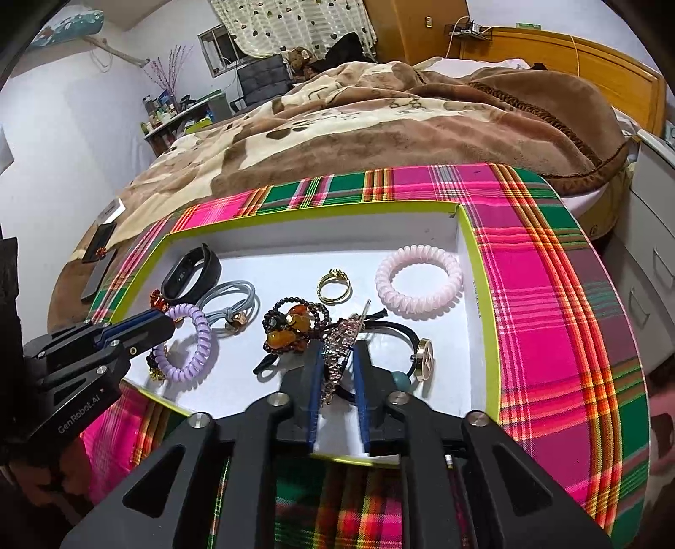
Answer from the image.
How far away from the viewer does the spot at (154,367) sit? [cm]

approximately 15.1 cm

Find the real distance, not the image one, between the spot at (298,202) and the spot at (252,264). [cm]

approximately 9.1 cm

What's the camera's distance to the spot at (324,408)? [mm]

approximately 124 mm

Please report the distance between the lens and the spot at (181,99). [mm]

approximately 1696 mm

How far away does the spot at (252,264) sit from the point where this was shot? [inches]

approximately 8.3 in

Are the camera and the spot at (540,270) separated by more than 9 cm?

yes

